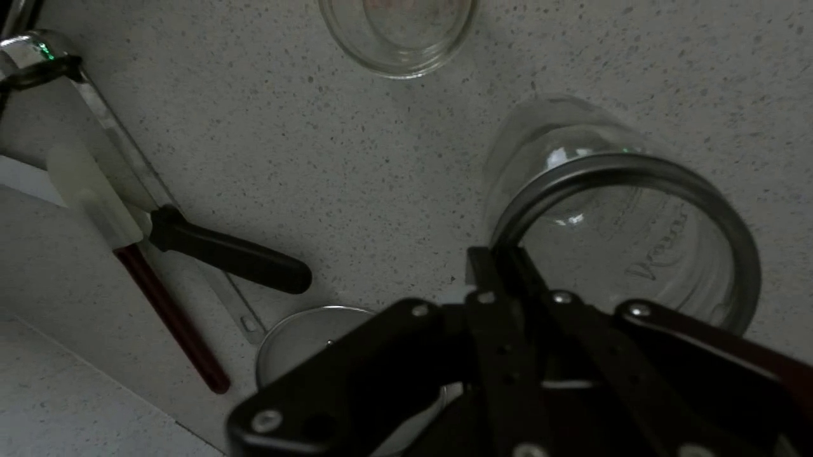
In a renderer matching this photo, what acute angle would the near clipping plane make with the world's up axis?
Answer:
65°
